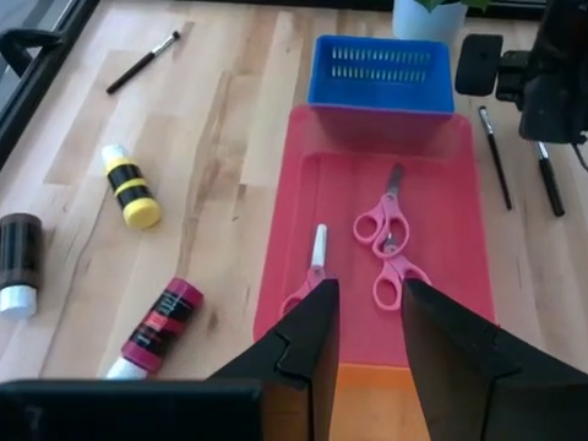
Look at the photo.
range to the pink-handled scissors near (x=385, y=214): 409 mm
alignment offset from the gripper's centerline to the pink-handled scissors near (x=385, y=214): Right by 40 mm, then down by 75 mm
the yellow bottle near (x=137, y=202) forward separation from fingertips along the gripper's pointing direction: 276 mm
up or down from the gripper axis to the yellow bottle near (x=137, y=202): Down
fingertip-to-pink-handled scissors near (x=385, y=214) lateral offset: Right by 40 mm
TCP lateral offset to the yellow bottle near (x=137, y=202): Left by 206 mm
